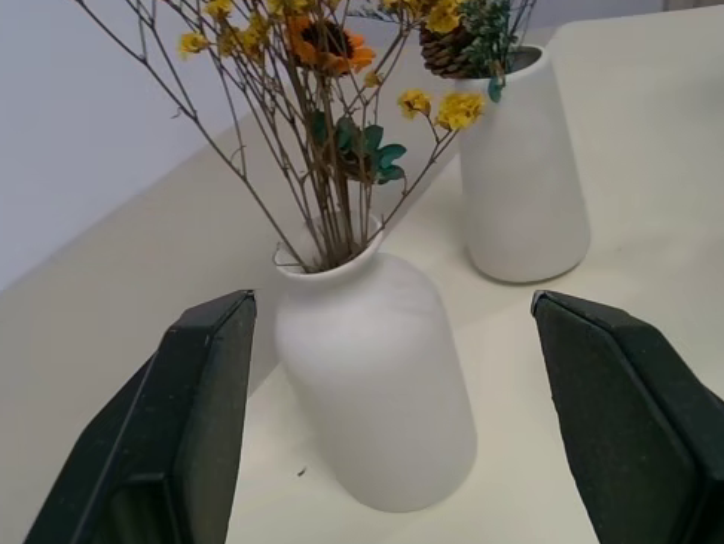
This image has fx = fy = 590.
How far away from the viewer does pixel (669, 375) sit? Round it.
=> 7 cm
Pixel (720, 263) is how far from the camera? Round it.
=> 37 cm
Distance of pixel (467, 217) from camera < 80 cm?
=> Yes
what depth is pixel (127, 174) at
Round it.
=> 71 cm
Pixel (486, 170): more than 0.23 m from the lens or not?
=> Yes
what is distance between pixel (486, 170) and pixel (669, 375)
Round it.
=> 30 cm
